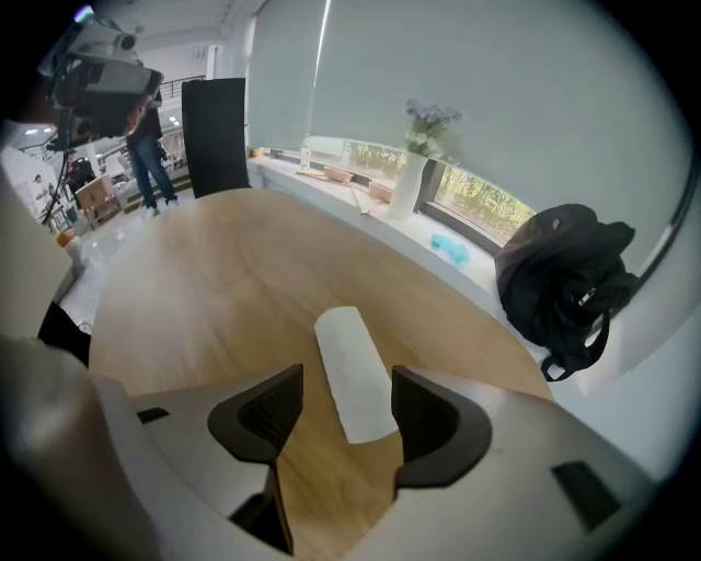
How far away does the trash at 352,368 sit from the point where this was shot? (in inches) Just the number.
4.5

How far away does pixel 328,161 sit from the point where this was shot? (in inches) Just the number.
39.8

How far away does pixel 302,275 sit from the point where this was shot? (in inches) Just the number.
8.6

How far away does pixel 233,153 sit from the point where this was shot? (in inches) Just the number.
30.7

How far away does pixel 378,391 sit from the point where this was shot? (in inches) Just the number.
4.1

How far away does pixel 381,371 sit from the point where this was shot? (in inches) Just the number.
4.6

